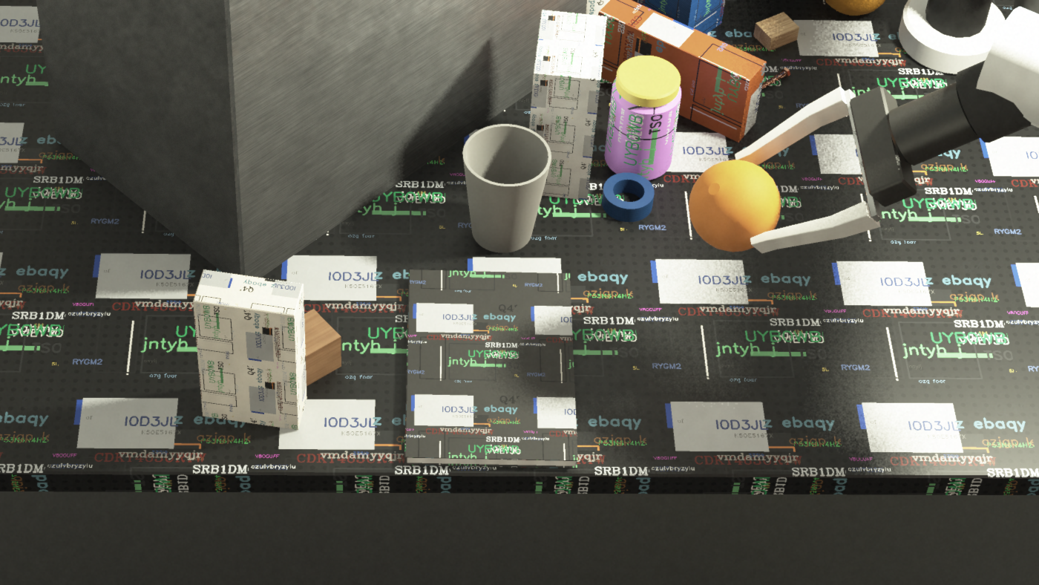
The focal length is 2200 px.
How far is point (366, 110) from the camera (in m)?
2.13
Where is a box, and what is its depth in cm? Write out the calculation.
Pixel: (568, 97)
Opposite edges: (554, 196), (573, 13)
Size in the image = sqrt((573 - 554)**2 + (196 - 13)**2) = 184 px
Real size ~ 18.9 cm
Depth = focal length * real size / size in the image = 2200 * 18.9 / 184 = 226.0 cm
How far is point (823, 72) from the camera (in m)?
2.40
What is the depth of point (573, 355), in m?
2.09
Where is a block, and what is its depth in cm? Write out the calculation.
Pixel: (776, 31)
Opposite edges: (757, 39), (795, 23)
Size in the image = sqrt((795 - 757)**2 + (39 - 23)**2) = 41 px
Real size ~ 4.6 cm
Depth = focal length * real size / size in the image = 2200 * 4.6 / 41 = 246.8 cm
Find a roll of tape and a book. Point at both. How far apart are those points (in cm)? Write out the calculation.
Roll of tape: at (625, 207), depth ~ 221.9 cm
Book: at (490, 370), depth ~ 207.6 cm
Offset in the image plane ~ 20.8 cm
Depth offset = 221.9 - 207.6 = 14.3 cm
Total distance = sqrt(offset in the image plane**2 + depth offset**2) = sqrt(20.8**2 + 14.3**2) = 25.2 cm
